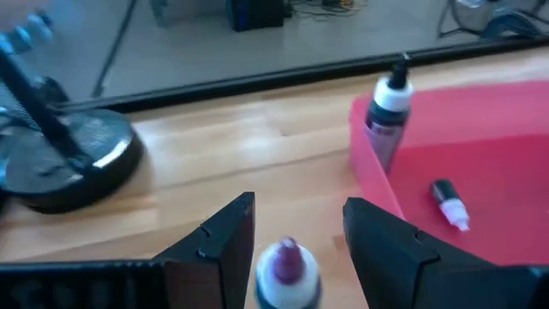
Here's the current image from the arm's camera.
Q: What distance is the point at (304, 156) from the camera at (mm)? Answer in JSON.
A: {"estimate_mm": 307}
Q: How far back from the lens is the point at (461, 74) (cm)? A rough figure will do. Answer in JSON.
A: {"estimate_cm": 42}
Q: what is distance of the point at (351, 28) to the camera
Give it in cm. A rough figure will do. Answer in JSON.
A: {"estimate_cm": 213}
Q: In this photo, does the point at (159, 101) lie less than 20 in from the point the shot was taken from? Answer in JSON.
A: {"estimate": true}
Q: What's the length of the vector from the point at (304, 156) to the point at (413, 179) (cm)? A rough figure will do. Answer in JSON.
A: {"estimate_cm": 12}
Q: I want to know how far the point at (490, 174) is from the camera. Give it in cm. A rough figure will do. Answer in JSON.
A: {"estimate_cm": 30}
